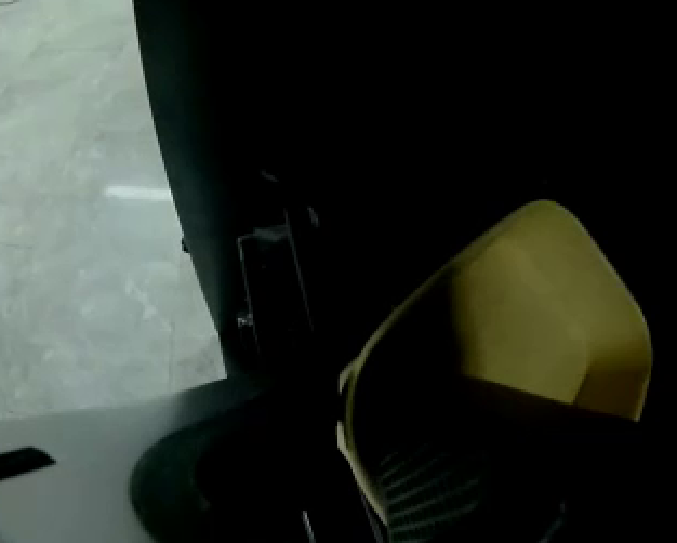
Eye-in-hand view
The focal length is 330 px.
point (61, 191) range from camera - 76 cm
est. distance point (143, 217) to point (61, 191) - 27 cm
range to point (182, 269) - 81 cm
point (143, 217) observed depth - 82 cm
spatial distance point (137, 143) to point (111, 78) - 34 cm
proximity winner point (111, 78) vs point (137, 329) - Point (137, 329)
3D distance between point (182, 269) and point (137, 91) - 67 cm
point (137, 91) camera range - 92 cm
